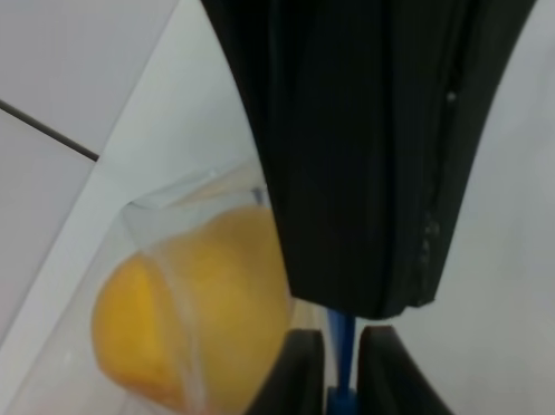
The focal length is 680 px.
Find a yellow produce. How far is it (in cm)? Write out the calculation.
Pixel: (223, 318)
Opposite edges: (93, 339), (287, 301)
Size in pixels = sqrt((287 - 93)**2 + (339 - 301)**2) = 198 px
Actual size ~ 7.4 cm
Depth = focal length * actual size / size in pixels = 680 * 7.4 / 198 = 25.4 cm
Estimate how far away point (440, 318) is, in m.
0.258
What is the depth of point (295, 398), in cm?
9.5
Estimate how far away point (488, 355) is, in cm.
23.9
